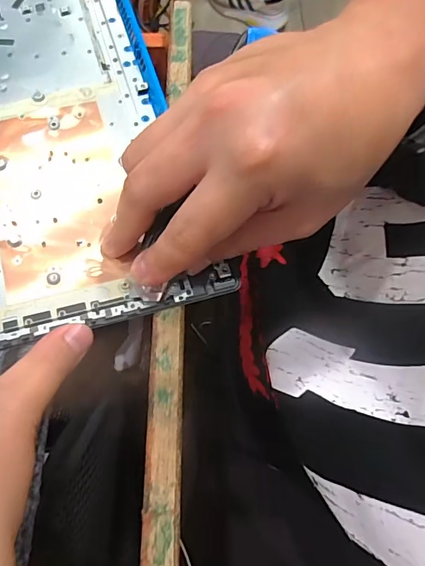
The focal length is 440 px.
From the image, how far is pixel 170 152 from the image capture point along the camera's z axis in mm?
191

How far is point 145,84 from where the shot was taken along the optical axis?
11.46 inches

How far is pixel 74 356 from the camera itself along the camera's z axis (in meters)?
0.221

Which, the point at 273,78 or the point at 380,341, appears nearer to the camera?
the point at 273,78

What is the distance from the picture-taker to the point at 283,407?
269 mm

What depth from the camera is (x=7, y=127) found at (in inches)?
10.41

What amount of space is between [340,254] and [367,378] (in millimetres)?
82

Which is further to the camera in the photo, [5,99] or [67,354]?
[5,99]

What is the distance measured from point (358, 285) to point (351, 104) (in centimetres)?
12.1

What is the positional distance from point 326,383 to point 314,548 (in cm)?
20.7

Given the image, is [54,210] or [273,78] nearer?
[273,78]

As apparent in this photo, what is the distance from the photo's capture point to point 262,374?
13.78 inches

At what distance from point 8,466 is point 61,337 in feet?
0.240

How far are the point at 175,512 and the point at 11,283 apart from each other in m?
0.147

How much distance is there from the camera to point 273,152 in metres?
0.172

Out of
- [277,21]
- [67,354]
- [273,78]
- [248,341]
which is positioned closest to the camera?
[273,78]

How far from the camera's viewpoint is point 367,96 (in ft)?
0.642

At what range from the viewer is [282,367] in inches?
10.83

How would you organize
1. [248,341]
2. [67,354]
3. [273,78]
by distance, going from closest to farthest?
[273,78] < [67,354] < [248,341]

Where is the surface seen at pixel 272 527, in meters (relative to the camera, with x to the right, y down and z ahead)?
(0.046, 0.205, 0.393)

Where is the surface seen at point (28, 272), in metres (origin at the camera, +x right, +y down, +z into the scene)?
(-0.107, -0.006, 0.238)

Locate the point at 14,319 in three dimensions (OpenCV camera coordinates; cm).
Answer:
(-11.0, 2.0, 22.7)

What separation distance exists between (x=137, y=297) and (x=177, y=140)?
0.094 meters
